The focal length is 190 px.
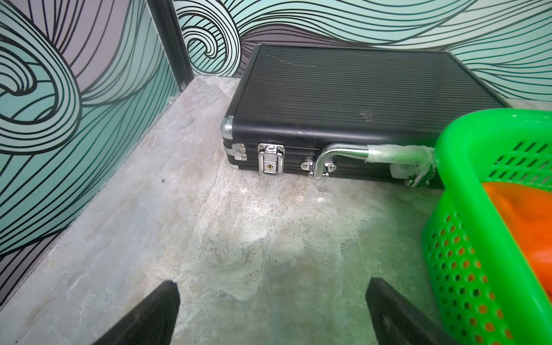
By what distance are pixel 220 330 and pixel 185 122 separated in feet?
0.84

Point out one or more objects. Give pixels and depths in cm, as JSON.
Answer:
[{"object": "black case", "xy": [344, 104], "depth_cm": 20.3}]

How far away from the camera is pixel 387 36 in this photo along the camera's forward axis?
0.32 meters

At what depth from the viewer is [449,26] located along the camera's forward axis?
293 mm

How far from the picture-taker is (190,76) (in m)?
0.39

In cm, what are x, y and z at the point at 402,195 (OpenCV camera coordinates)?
(13.2, 2.0, 19.7)

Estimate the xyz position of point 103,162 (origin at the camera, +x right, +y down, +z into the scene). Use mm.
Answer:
(-235, -14, 266)

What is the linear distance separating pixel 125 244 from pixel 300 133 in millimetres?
187

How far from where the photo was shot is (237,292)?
0.15 metres

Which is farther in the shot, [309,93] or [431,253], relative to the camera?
[309,93]

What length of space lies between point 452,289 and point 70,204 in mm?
383

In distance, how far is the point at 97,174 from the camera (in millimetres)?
261

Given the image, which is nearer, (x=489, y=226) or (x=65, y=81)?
(x=489, y=226)

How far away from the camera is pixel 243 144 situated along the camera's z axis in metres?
0.20

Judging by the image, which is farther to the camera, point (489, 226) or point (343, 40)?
point (343, 40)

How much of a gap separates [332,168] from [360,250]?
0.07 metres

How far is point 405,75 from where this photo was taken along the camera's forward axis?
239 mm

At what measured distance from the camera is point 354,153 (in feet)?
0.56
